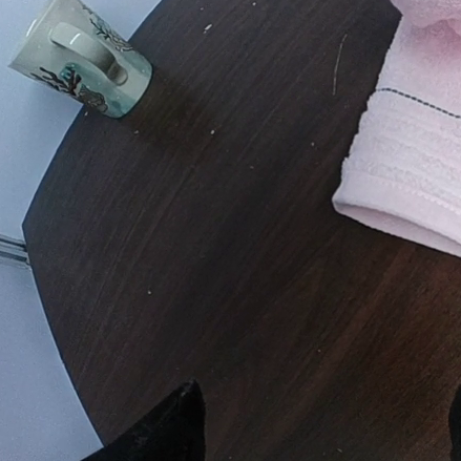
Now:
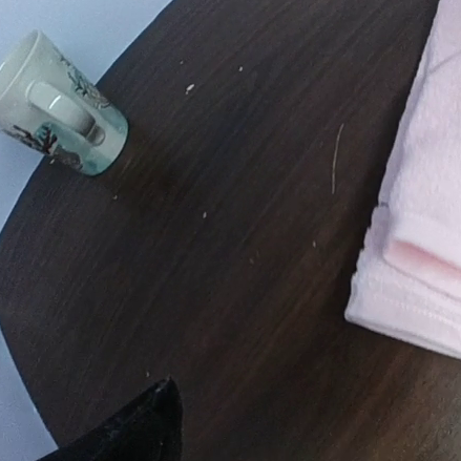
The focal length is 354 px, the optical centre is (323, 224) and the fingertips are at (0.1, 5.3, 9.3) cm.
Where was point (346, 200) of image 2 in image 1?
[346, 99]
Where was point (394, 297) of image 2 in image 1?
[383, 176]
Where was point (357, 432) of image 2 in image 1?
[348, 348]
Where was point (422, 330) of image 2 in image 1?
[416, 213]
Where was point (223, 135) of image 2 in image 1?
[234, 61]
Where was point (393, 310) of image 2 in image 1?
[381, 190]
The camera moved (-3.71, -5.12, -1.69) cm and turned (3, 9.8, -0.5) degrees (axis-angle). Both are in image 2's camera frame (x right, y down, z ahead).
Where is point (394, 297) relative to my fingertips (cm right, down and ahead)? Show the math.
In image 1: (383, 176)
Lens distortion: small
With the camera's turn undone = (383, 176) rotated by (-3, -9.8, 0.5) degrees = (322, 196)
Shift in y = 196 − 297 = -101 px
Pixels from centre = 196 − 224 = -28 px
Depth = (focal length × move down − pixels from centre × move ahead) / shift = (354 × (-5.12) − (-28) × (-1.69)) / (-101) = (-1812.48 − 47.32) / (-101) = -1859.8 / (-101) = 18.4 cm
Right of the camera ≈ 3.8 cm
Down from the camera ≈ 3.9 cm
Offset = (right, down, depth) − fingertips = (3.8, 3.9, 18.4) − (0.1, 5.3, 9.3) = (3.7, -1.4, 9.1) cm
Between the fingers? no
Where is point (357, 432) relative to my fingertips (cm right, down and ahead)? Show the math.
In image 1: (348, 348)
Lens distortion: large, but it mostly cancels out here
With the camera's turn undone = (348, 348) rotated by (-3, -9.8, 0.5) degrees = (286, 370)
Shift in x = 286 − 357 = -71 px
Pixels from centre = 286 − 323 = -37 px
Depth = (focal length × move right − pixels from centre × move ahead) / shift = (354 × (-3.71) − (-37) × (-1.69)) / (-71) = (-1313.34 − 62.53) / (-71) = -1375.87 / (-71) = 19.4 cm
Right of the camera ≈ 2.1 cm
Down from the camera ≈ 13.0 cm
Offset = (right, down, depth) − fingertips = (2.1, 13.0, 19.4) − (0.1, 5.3, 9.3) = (2.0, 7.7, 10.1) cm
Between the fingers? no
